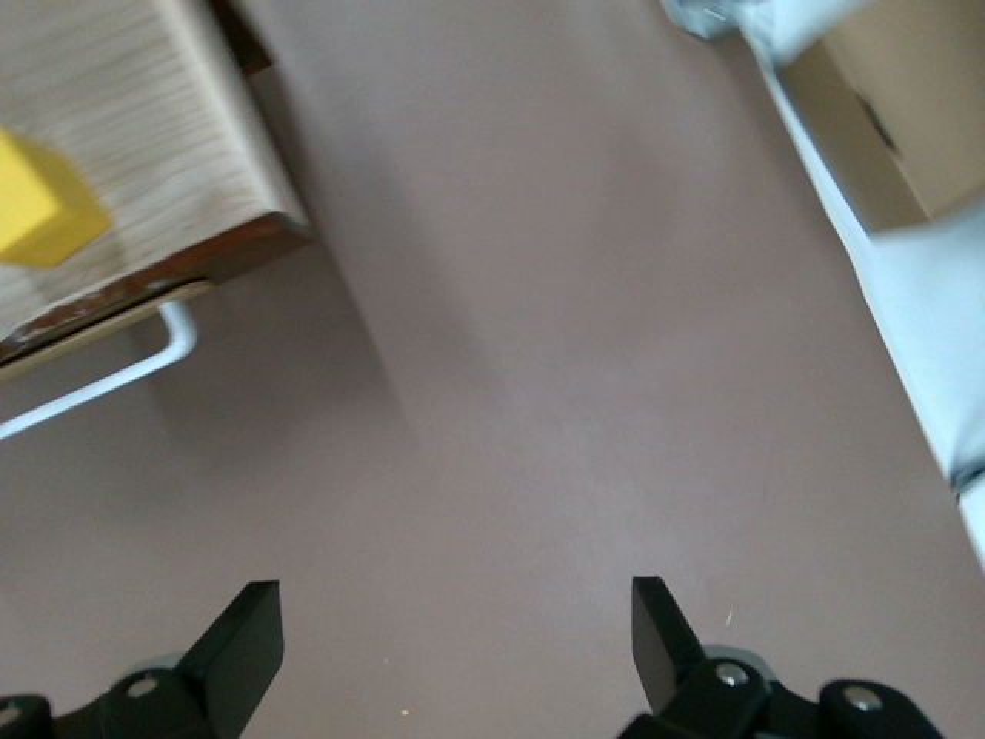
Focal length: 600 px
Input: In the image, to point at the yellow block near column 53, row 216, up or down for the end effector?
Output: up
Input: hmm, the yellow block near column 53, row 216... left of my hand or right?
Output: left
